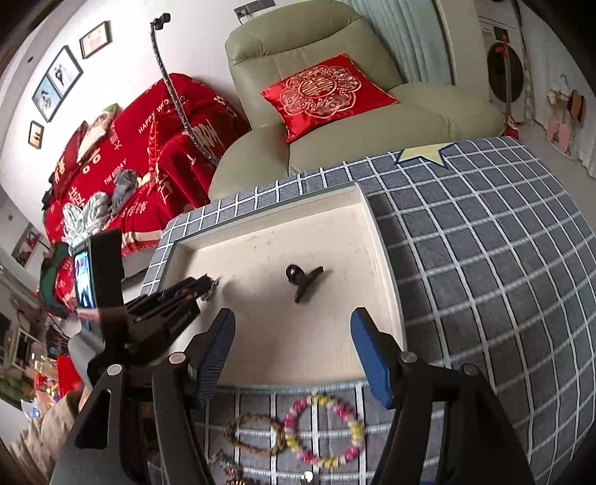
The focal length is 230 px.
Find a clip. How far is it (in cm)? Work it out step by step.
Position in the image: (302, 278)
Edge pixels: (287, 267), (310, 285)
Size in the image = sqrt((310 - 287)**2 + (285 - 267)**2) = 29 px
Actual size ~ 2.9 cm
Distance from the camera = focal length * actual size / size in the image = 230 * 2.9 / 29 = 23.0 cm
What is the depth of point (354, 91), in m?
0.628
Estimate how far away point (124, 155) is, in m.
1.165
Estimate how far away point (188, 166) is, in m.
0.749
